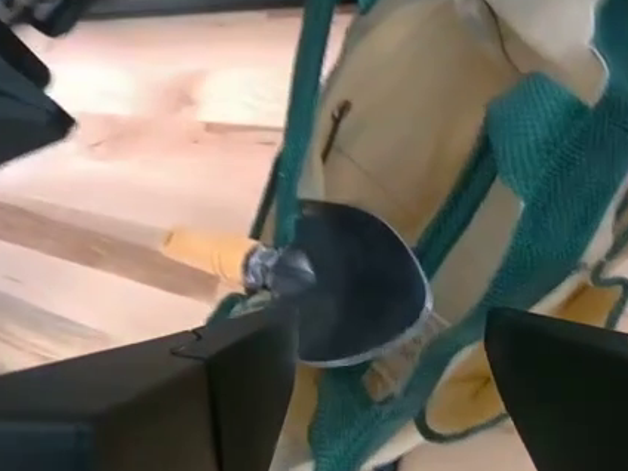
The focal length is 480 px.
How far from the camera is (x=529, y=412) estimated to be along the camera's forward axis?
89 millimetres

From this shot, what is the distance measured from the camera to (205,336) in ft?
0.252

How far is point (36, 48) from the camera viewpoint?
514 mm

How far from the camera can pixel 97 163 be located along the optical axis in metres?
0.423

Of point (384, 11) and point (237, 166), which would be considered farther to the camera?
point (237, 166)

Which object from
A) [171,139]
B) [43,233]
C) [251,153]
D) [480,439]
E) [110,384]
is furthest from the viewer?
[43,233]

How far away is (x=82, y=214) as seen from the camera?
417mm

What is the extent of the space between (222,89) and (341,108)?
0.212m

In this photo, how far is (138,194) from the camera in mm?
390

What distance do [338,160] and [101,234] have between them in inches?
10.80

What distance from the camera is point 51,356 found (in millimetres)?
393

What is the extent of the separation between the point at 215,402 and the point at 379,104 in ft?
0.469

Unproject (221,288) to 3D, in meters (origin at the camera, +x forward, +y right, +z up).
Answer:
(0.329, -0.061, -0.035)

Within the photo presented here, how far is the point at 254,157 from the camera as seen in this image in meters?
0.344

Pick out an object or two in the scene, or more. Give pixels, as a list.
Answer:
- trowel (341, 301)

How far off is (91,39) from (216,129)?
0.669ft

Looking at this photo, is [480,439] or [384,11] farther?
[480,439]

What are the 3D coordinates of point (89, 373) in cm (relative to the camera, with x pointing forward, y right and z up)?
(5.7, -2.5, -1.6)
